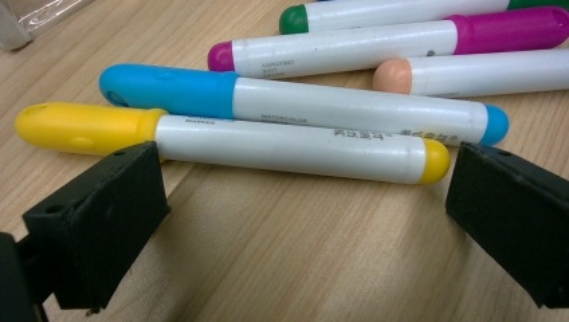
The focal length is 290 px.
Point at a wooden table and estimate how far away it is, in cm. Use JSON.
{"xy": [302, 267], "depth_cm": 8.8}
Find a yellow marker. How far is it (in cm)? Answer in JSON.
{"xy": [269, 144], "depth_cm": 8.7}
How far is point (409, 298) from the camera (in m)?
0.085
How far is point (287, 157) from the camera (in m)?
0.088
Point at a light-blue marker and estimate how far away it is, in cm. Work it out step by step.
Pixel: (302, 103)
Edges: (99, 82), (507, 126)
Span in the image = sqrt((507 - 99)^2 + (126 - 82)^2) = 410 px
Physical span: about 13.3 cm
Distance = focal length * physical span / span in the image = 290 * 13.3 / 410 = 9.4 cm
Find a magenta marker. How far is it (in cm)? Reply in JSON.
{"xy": [389, 43], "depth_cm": 10.3}
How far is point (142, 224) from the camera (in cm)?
7.2
